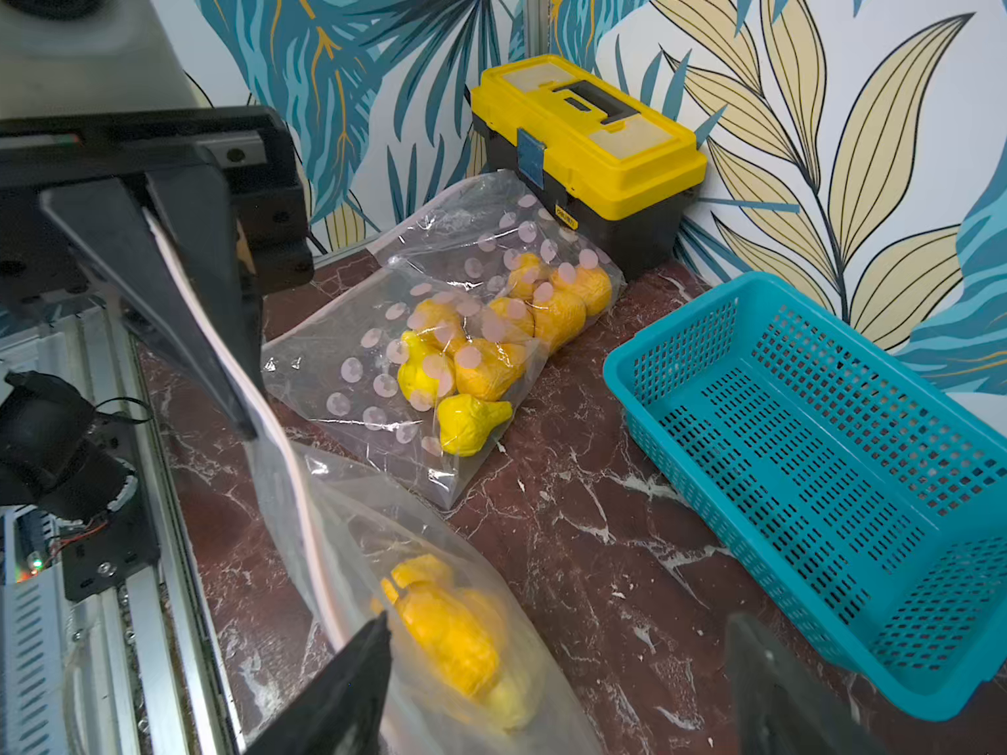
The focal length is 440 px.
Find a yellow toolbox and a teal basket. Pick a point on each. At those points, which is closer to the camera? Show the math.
Yellow toolbox: at (605, 159), depth ~ 53.4 cm
Teal basket: at (890, 518), depth ~ 46.8 cm
Comparison: 46.8 < 53.4
Closer: teal basket
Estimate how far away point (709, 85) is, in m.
0.570
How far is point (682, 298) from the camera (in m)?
0.660
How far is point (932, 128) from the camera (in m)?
0.417
